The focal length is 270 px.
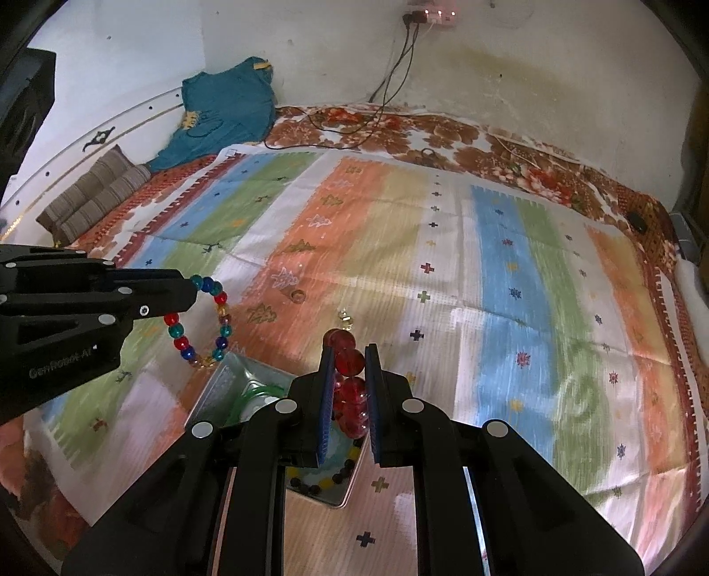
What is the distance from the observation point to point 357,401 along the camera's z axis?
115mm

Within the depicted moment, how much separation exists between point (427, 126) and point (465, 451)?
91.8 centimetres

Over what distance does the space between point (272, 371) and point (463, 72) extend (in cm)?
98.0

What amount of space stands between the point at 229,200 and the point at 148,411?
44.2 cm

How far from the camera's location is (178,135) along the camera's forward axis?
0.699 m

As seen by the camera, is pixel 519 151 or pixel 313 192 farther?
pixel 519 151

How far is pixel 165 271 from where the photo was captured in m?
0.129

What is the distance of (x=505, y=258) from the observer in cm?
40.9

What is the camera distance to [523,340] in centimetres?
30.3

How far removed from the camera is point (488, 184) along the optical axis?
0.601 metres

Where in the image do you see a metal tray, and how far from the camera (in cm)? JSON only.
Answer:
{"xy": [222, 386], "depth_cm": 22.0}

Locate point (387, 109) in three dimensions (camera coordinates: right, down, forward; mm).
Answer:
(119, -640, 809)

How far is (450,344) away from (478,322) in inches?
2.10

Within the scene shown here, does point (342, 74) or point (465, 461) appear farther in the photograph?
point (342, 74)

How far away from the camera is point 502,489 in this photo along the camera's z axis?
0.042 m

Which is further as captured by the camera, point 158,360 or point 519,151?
point 519,151

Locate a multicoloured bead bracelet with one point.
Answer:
[202, 324]

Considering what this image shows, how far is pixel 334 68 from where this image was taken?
751 mm

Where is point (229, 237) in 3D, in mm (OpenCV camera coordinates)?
(-214, -89, 429)
